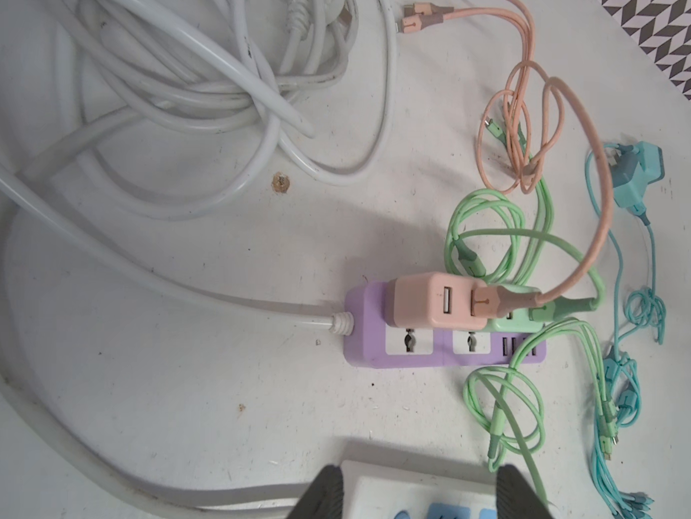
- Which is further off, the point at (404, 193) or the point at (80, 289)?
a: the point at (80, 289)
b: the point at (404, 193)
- b
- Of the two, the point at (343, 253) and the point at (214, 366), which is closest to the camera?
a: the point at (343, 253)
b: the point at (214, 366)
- b
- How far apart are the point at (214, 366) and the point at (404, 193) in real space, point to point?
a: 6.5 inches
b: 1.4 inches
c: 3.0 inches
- a
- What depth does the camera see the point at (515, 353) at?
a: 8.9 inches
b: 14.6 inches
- a
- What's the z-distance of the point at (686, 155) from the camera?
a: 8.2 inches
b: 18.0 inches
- b
